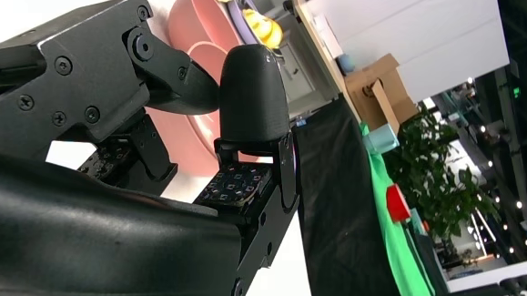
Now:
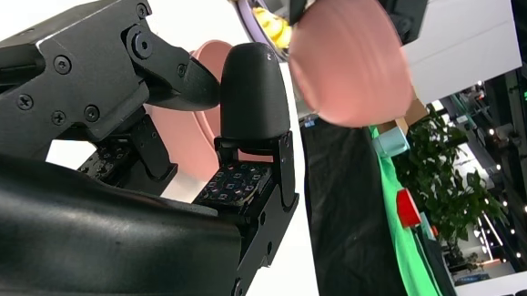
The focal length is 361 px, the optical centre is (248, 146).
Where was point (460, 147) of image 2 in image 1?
[451, 144]
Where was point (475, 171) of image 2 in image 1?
[467, 168]
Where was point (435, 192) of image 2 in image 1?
[428, 189]
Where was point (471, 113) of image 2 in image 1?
[463, 110]
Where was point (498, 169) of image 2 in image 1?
[490, 166]
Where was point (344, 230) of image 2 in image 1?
[336, 226]
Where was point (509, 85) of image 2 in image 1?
[498, 82]
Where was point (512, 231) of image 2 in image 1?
[505, 227]
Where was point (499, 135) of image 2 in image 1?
[490, 132]
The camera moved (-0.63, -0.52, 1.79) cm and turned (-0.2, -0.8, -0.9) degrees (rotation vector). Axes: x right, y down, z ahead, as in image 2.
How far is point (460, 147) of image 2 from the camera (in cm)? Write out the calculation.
Match in image 1: (451, 144)
Lens distortion: small
Corrected for the turn = (451, 144) rotated by (0.2, 0.8, 0.9) degrees = (458, 146)
Shift in x = 458 - 460 = -2 px, too small to triangulate
Estimated depth ~ 344.7 cm
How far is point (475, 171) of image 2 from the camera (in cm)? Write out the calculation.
Match in image 1: (467, 168)
Lens distortion: small
Corrected for the turn = (467, 168) rotated by (0.2, 0.8, 0.9) degrees = (474, 170)
Shift in x = 474 - 475 = -1 px, too small to triangulate
Estimated depth ~ 317.3 cm
